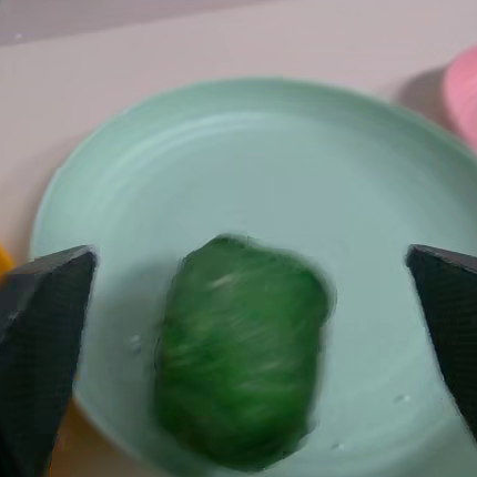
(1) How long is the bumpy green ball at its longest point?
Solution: approx. 59mm
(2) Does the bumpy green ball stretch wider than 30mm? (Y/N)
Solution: Y
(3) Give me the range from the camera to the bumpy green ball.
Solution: approx. 102mm
